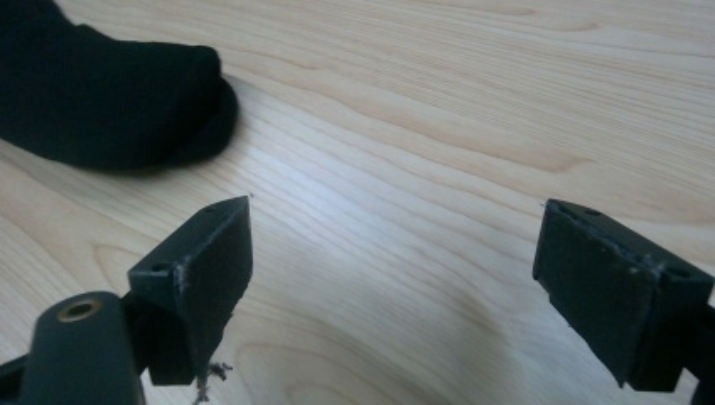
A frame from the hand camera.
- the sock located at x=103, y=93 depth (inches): 6.9
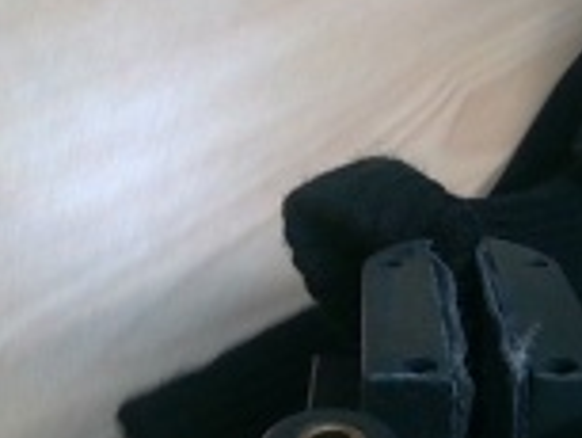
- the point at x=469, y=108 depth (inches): 9.1
